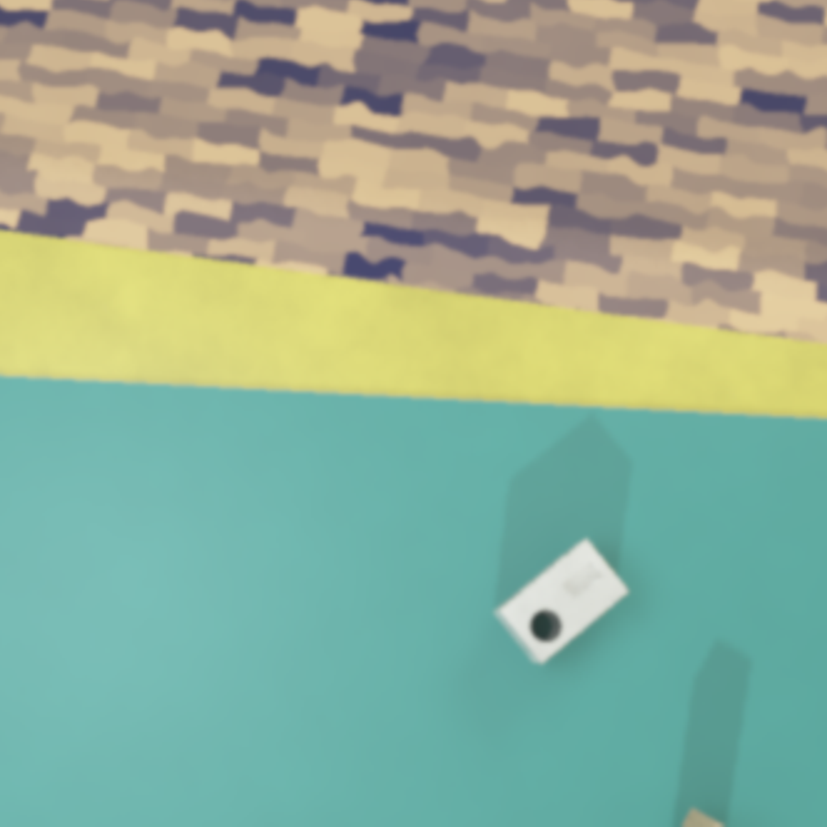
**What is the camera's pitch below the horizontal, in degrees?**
Approx. 80°

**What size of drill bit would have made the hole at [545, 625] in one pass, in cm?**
Approx. 1.8cm

